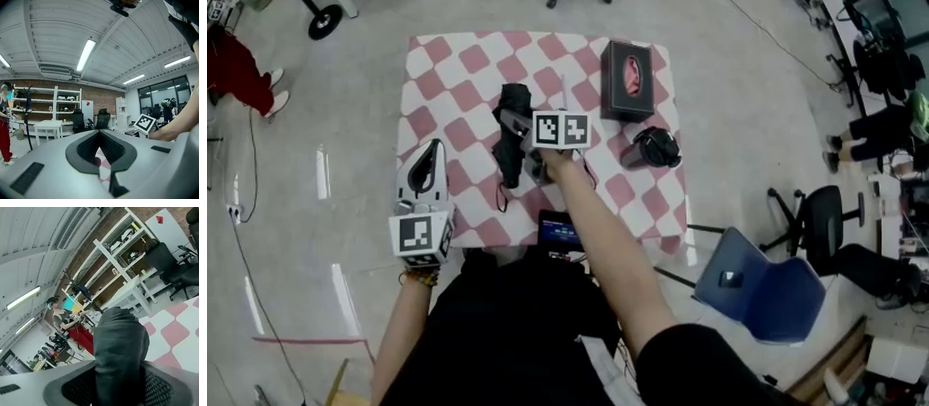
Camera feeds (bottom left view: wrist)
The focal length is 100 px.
How far is the point at (170,292) from me, looking through this camera?
A) 3.15 metres B) 5.42 metres C) 9.32 metres D) 1.83 metres
D
How far is the point at (81,273) from me, looking through this camera?
A) 3.17 metres B) 6.68 metres C) 14.09 metres
A
How far is the point at (79,273) from me, looking through this camera?
A) 1.75 metres B) 2.94 metres
B
How far is the point at (150,277) from me, looking through this camera?
A) 3.80 metres B) 2.55 metres C) 1.72 metres
B
How far is the point at (125,284) from me, looking through this camera?
A) 1.26 metres B) 2.10 metres
B
How far is the point at (156,264) from me, looking through this camera?
A) 3.27 metres B) 1.56 metres
B
The point at (34,263) — depth?
A) 2.58 metres B) 1.59 metres C) 0.98 metres
A
